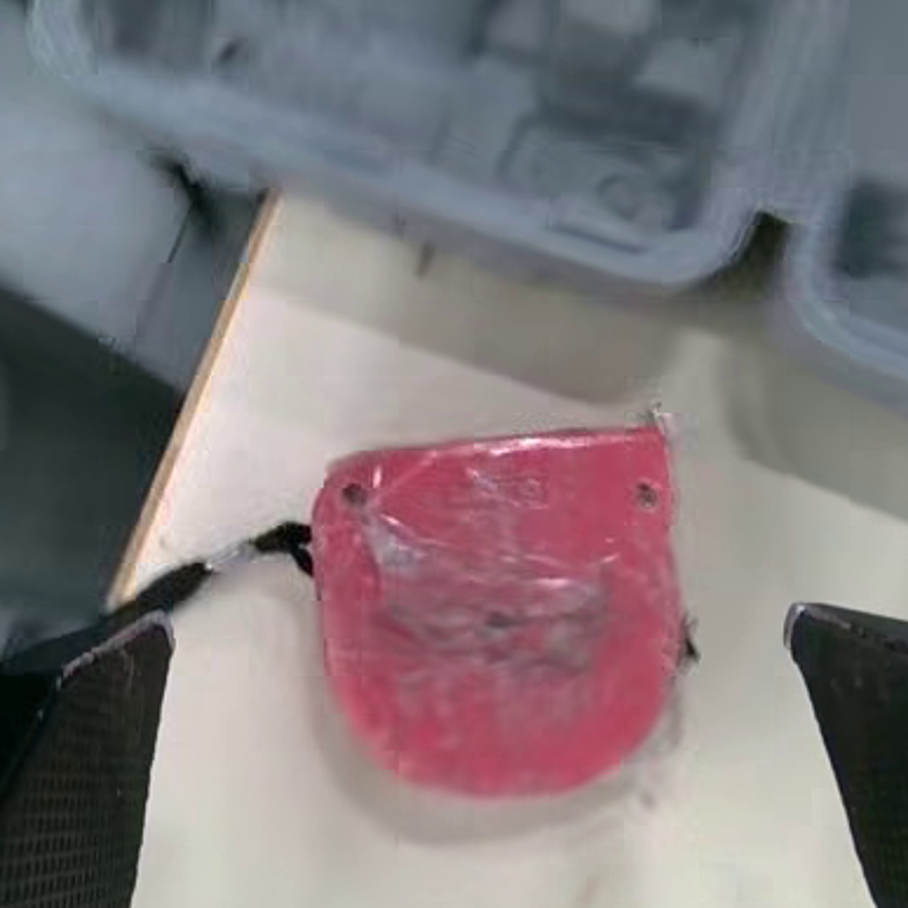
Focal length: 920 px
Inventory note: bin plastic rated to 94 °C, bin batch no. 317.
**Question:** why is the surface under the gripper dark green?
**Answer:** It isn't dark green, it's a pale cream colour.

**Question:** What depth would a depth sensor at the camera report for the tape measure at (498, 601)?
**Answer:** 141 mm

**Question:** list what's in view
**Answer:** red rounded object with black strap, grey plastic bins, pale board, gripper fingers

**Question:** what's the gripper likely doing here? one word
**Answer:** grasping

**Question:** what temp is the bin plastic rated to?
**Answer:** The bin plastic is rated to 94 °C.

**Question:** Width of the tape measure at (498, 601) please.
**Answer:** 56 mm

